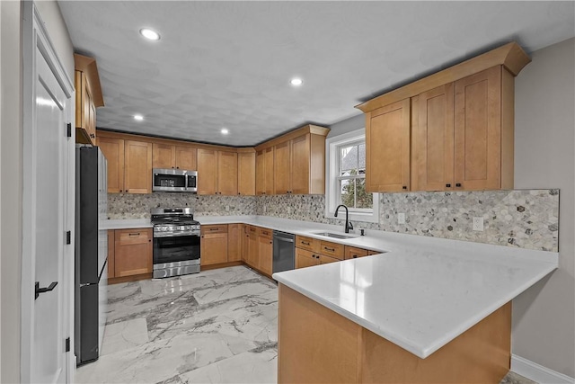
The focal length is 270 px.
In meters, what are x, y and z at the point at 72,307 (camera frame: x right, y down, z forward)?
(-1.54, 0.82, 1.93)

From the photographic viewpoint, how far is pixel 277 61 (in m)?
2.20

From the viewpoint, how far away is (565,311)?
1.89 meters

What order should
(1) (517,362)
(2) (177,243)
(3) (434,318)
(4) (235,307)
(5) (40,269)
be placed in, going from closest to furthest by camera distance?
(3) (434,318) → (5) (40,269) → (1) (517,362) → (4) (235,307) → (2) (177,243)

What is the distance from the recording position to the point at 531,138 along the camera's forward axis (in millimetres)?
2057

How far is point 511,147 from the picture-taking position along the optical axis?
2113mm

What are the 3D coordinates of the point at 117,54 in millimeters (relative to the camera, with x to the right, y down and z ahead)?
(-1317, -1064, 2096)

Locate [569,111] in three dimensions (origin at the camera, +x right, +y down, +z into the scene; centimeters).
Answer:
(196, -56, 189)

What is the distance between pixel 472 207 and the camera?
2.41m

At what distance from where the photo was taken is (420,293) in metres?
1.33

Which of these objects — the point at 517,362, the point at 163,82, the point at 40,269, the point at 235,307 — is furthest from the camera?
the point at 235,307

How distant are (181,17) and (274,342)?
2659 millimetres

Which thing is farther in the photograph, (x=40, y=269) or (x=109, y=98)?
(x=109, y=98)

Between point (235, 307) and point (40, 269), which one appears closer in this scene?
point (40, 269)

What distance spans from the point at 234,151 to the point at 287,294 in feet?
14.7

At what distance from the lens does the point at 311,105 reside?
3.24 metres

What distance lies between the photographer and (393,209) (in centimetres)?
315

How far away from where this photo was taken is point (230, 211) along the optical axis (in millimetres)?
6000

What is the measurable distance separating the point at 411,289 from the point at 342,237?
82.1 inches

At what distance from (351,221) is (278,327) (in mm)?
2324

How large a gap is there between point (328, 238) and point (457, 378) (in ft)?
5.85

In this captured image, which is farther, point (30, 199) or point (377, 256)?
point (377, 256)

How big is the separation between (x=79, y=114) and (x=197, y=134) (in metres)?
2.67
